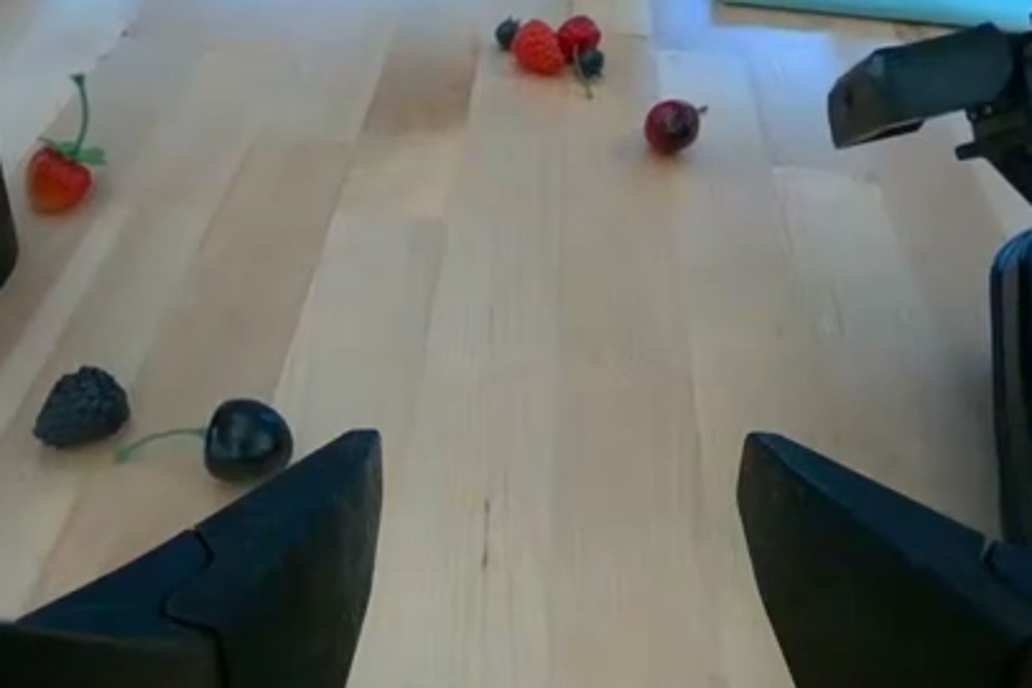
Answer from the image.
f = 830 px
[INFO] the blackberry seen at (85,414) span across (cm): 2.6
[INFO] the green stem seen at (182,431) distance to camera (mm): 258
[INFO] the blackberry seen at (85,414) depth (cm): 24.5
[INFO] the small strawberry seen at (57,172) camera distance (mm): 322
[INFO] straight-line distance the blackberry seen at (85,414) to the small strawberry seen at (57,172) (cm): 12.6
